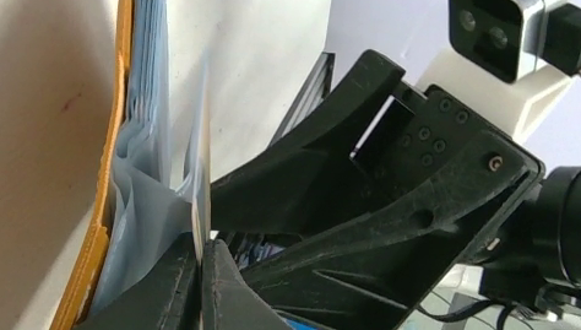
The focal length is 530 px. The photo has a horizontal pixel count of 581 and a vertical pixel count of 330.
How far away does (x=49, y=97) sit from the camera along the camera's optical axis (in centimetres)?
16.6

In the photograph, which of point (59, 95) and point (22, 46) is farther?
point (59, 95)

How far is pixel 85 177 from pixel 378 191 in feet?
0.444

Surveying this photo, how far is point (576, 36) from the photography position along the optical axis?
0.212m

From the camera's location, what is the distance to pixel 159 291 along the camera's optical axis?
0.096 meters

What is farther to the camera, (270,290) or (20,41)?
(270,290)

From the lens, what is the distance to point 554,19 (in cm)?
21.5

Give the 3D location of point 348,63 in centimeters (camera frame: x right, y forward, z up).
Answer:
(7.9, 76.8, 14.2)

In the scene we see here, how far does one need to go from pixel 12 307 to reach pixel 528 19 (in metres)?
0.216

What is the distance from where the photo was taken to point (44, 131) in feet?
0.546

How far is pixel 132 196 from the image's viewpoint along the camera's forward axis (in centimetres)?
11.8

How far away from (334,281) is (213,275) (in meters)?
0.120

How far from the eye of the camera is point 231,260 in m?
0.120

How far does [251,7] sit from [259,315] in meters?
0.303

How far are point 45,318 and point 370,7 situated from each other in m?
0.611

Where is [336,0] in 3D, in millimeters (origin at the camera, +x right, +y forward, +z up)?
(58, 717, 215)

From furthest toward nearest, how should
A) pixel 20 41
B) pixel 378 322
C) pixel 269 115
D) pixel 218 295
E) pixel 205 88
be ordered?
pixel 269 115 > pixel 205 88 > pixel 378 322 > pixel 20 41 > pixel 218 295

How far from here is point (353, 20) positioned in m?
0.726

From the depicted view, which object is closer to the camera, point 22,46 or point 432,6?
point 22,46

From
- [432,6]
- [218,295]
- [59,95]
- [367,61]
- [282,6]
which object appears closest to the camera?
[218,295]

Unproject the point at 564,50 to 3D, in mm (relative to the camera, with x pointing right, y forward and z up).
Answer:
(104, 221, 44)

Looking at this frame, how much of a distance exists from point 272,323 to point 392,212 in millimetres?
135

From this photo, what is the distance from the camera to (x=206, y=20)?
285 mm
